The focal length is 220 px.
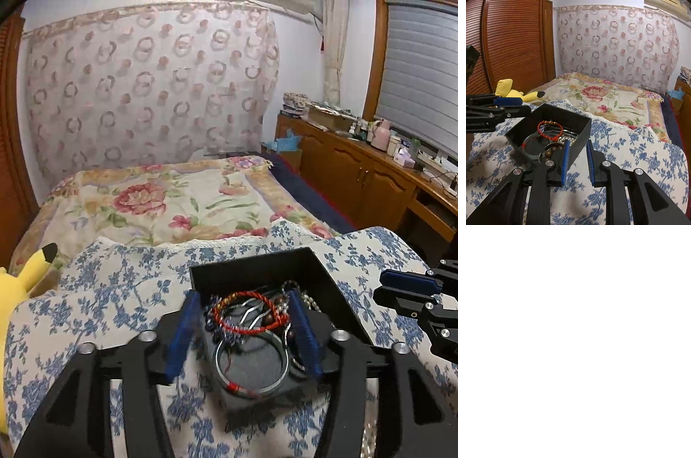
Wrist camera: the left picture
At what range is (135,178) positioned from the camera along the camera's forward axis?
1.085 meters

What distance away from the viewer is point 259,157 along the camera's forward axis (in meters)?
1.370

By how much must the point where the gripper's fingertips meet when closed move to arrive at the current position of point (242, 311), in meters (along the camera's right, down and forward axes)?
(0.004, 0.041, 0.077)

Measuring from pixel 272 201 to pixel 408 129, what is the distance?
1.371 meters

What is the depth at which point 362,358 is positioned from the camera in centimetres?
5.5

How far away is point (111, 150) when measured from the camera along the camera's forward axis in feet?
5.319

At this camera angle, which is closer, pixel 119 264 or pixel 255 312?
pixel 255 312

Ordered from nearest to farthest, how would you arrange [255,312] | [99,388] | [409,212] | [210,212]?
1. [99,388]
2. [255,312]
3. [210,212]
4. [409,212]

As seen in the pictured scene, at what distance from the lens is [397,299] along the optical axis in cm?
11.9

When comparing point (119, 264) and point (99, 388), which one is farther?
point (119, 264)

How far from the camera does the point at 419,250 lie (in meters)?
1.006

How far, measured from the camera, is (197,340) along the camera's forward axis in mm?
191

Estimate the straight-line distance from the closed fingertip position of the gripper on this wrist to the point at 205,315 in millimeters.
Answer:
91

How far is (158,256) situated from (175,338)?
0.571 metres

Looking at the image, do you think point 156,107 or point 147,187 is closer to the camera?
point 147,187

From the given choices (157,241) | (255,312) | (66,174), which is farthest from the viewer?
(66,174)

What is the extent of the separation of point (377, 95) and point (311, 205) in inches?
55.90

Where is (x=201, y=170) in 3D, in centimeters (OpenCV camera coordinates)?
(-15.8, -32.6, 118.7)

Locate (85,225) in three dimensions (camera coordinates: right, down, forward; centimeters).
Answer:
(-58.3, -2.2, 74.0)

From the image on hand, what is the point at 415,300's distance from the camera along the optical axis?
10.9 centimetres

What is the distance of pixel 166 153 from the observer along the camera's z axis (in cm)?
184.6

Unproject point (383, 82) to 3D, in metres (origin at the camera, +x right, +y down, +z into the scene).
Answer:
(1.278, -1.298, 1.177)

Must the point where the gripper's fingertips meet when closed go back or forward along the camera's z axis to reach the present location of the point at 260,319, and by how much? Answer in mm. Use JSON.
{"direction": "forward", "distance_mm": 69}

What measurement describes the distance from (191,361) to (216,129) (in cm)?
199.5

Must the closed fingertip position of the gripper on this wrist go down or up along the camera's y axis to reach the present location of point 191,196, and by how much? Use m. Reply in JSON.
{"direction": "up", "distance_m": 0.192}

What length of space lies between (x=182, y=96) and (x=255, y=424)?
2002 mm

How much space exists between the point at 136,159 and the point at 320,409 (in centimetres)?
203.8
